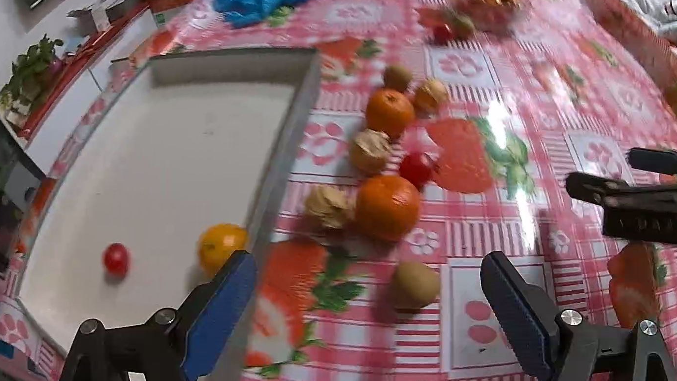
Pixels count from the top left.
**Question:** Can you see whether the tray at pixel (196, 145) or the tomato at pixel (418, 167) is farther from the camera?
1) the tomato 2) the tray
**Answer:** 2)

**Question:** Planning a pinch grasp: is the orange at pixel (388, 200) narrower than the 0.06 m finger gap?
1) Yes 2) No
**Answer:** 1)

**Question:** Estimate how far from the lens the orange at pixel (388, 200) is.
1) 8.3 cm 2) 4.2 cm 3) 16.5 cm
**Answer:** 3)

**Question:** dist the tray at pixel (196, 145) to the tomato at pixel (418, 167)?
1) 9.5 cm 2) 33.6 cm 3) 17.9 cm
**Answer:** 3)

